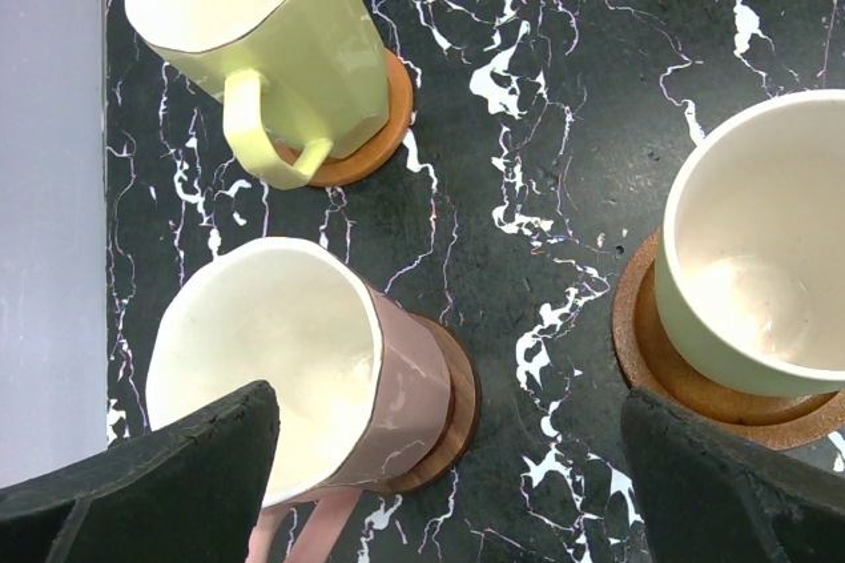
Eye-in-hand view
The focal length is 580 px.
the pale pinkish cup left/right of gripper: left
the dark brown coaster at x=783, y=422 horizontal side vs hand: right
